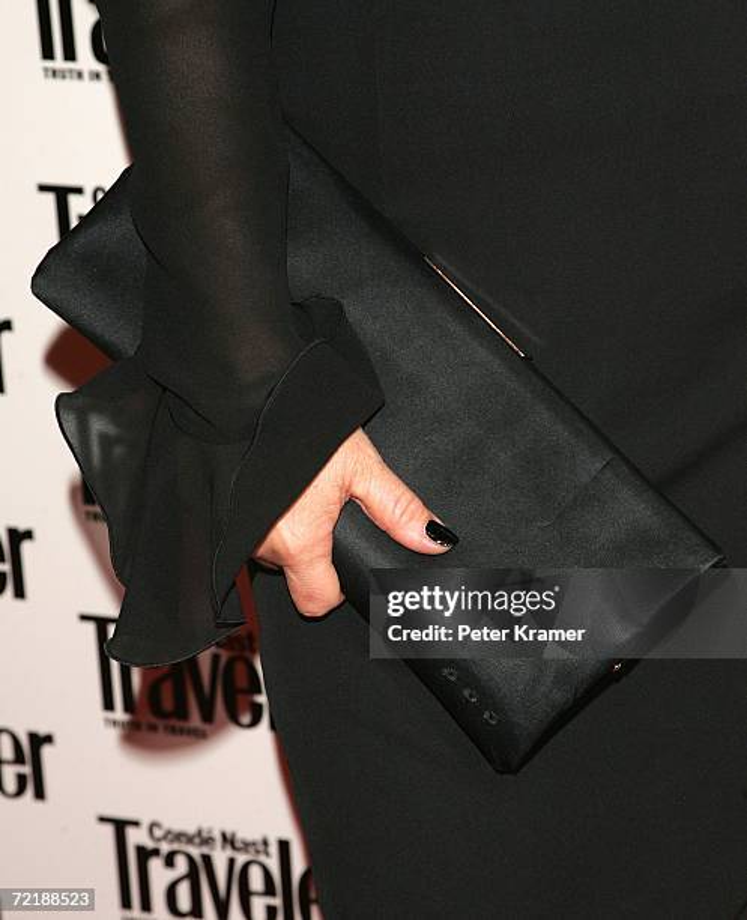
Input: What's the depth to the black clutch handbag in centimeters? Roughly is fine. Tell me briefly.
Output: 95 centimetres, roughly.
Input: How far into the scene is the point at (x=316, y=791), counting from the camera in centimeters? Roughly is fine. Tell me briefly.
Output: 105 centimetres, roughly.
Input: Distance of the point at (x=459, y=585) from the lens in centimeters? Roughly is fine. Tell me briefly.
Output: Close to 95 centimetres.
Input: Give me the depth of the point at (x=166, y=405). I need it in centimeters. Roughly is fine. Tell me briefly.
Output: It's roughly 95 centimetres from the lens.
Input: If I drew a straight line from the point at (x=166, y=405) to the black clutch handbag at (x=429, y=435), how long would it be in centimeters? Roughly is fine. Tell me briefly.
Output: approx 12 centimetres
Input: Find the distance between the point at (x=397, y=375) and the camera. I need it in centimeters. Roughly is fine. Tell me briefly.
Output: I'd say 96 centimetres.
Input: How distant is the point at (x=459, y=585) from the point at (x=397, y=375) in centimeters? Roughly is fine. Tell me briefly.
Output: Looks like 10 centimetres.
